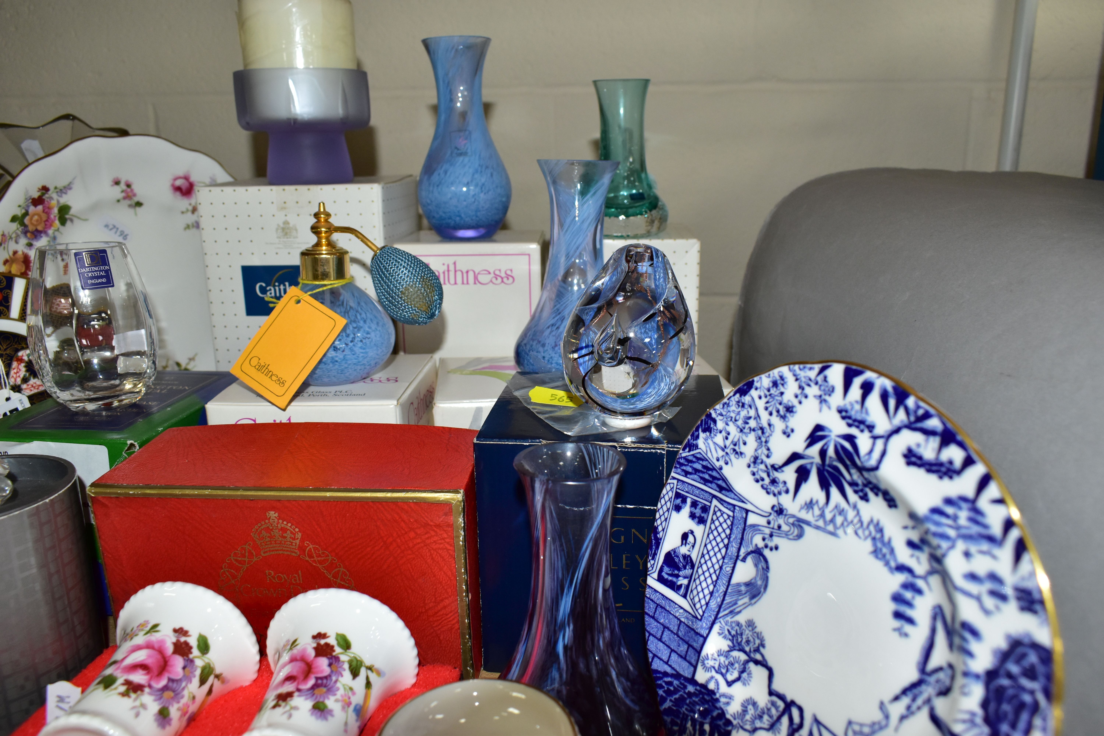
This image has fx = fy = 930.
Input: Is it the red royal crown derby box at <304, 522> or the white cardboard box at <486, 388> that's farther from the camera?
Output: white cardboard box
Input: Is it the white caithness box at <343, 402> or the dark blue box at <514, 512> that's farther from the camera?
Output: white caithness box
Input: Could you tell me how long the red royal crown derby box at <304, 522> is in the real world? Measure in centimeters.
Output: 17.3
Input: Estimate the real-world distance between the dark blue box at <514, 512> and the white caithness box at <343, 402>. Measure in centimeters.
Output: 14.1
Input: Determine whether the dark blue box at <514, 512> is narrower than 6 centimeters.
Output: no
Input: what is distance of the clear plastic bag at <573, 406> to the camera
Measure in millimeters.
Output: 441
